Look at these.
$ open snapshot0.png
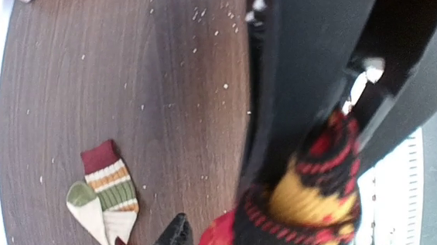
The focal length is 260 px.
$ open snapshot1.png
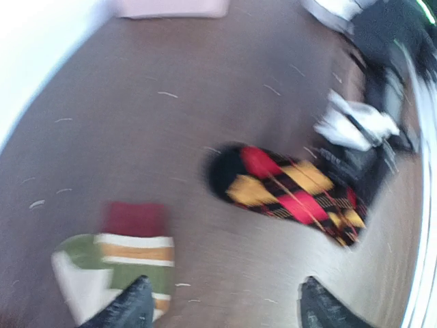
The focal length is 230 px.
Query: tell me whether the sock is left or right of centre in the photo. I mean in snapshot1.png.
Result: left
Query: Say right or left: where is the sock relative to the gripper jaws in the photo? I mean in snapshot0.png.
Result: left
